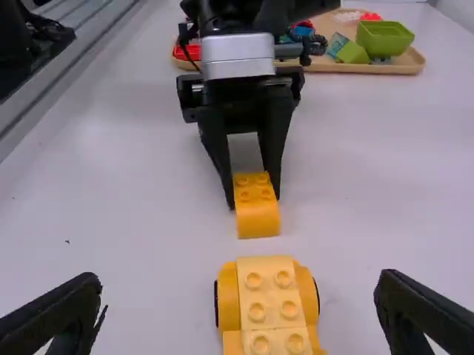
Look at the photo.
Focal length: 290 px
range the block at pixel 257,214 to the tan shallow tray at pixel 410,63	39.4 centimetres
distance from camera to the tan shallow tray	44.1 centimetres
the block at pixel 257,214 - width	3.1 centimetres
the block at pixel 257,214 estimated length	5.2 centimetres
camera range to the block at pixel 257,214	21.7 centimetres
